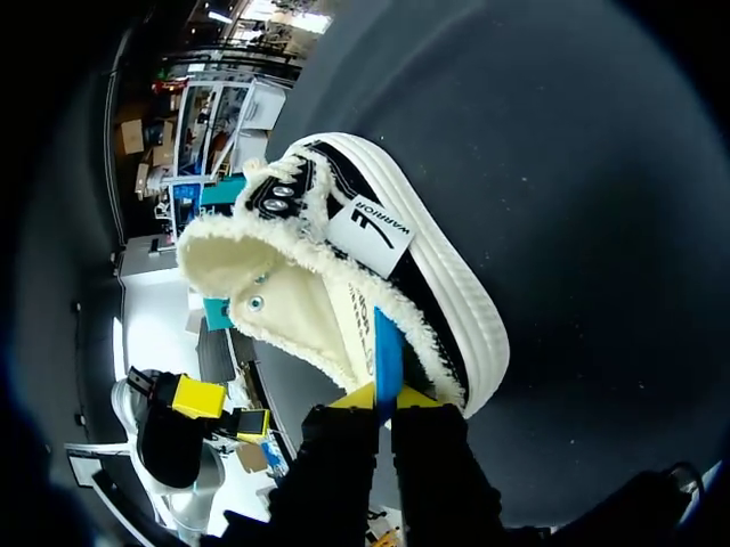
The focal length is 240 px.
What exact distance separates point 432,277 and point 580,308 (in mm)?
70

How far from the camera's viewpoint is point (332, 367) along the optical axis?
12.6 centimetres

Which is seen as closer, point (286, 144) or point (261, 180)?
point (261, 180)

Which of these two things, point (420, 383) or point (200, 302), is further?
point (200, 302)

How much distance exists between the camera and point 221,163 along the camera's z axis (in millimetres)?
1123

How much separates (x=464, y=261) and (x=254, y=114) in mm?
1503

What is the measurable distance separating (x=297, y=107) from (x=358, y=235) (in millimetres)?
379

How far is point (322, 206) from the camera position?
0.340 feet

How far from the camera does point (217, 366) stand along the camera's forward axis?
7.289 feet

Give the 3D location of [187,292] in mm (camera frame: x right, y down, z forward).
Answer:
(-2752, 27, 2599)

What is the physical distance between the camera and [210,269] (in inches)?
4.28

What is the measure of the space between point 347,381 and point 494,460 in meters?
0.11

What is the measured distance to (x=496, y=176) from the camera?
4.01 inches

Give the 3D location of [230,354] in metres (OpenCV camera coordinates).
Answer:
(-1.759, 0.758, 2.345)

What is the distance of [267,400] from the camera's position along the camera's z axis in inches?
43.12

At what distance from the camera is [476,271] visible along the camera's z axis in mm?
119

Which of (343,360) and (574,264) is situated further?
(343,360)
